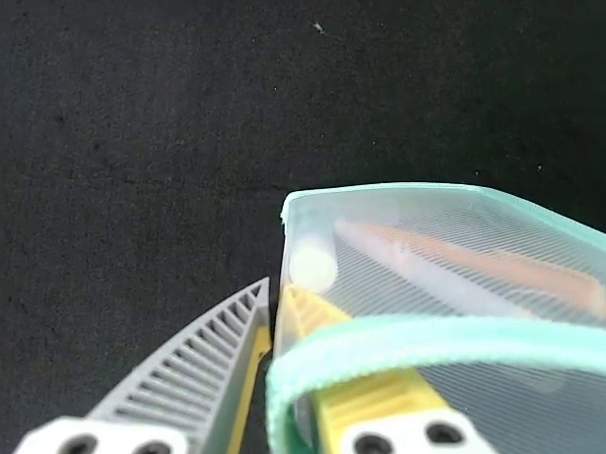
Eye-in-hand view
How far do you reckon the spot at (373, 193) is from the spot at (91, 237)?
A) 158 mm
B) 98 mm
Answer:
A)
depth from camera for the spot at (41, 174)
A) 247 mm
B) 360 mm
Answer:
A)
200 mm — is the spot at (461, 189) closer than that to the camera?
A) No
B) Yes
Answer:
A)
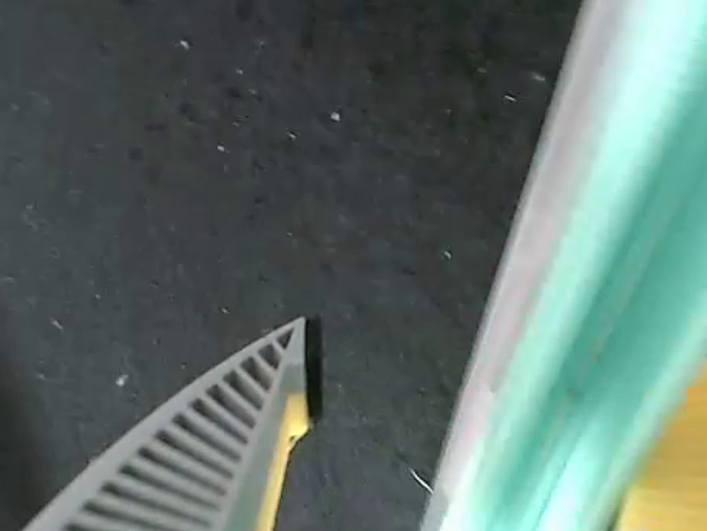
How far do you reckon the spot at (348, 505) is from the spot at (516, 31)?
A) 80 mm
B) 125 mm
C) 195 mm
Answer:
C)
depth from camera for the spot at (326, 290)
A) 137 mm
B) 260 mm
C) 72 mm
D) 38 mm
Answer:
B)
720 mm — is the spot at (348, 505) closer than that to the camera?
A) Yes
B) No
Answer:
A)
